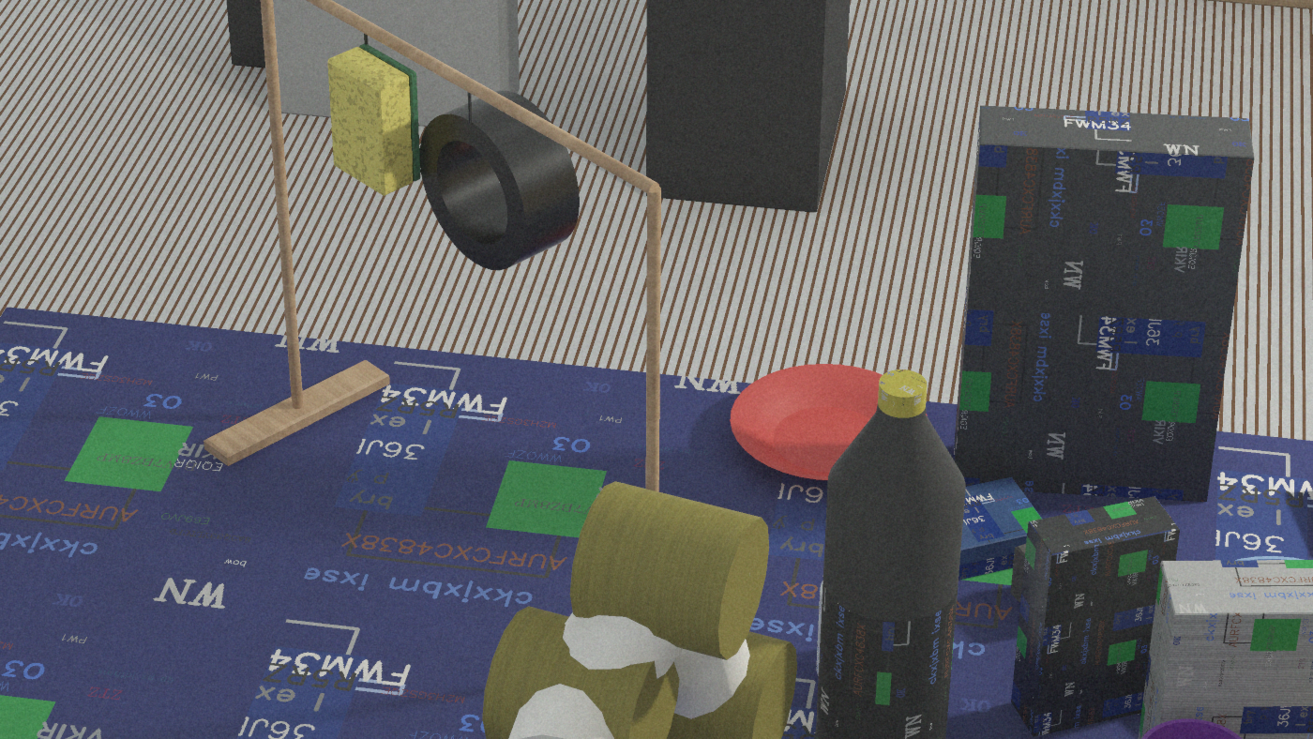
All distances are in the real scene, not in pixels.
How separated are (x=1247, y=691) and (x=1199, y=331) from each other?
0.36m

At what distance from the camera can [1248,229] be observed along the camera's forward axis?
385.8 centimetres

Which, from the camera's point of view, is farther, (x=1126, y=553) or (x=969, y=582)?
(x=969, y=582)

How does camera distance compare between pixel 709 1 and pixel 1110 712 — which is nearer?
pixel 1110 712

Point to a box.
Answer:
[1089,613]

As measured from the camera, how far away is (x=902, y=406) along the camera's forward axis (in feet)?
6.20

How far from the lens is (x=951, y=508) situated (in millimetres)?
1920

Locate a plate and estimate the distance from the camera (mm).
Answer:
[805,415], 2392 mm

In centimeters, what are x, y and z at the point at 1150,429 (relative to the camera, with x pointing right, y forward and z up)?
(36.9, 227.6, -4.4)

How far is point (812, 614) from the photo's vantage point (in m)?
2.20

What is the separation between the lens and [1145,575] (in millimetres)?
2038

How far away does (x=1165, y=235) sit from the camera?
2.18m

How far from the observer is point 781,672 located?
75.83 inches

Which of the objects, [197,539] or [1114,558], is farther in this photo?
[197,539]

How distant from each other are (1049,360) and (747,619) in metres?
0.51

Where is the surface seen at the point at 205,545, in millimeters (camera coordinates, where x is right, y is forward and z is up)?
(-334, 2261, -130)

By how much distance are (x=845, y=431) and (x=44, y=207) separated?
178.9cm

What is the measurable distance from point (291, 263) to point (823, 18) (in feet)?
5.03

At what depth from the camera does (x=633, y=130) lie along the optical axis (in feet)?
13.28
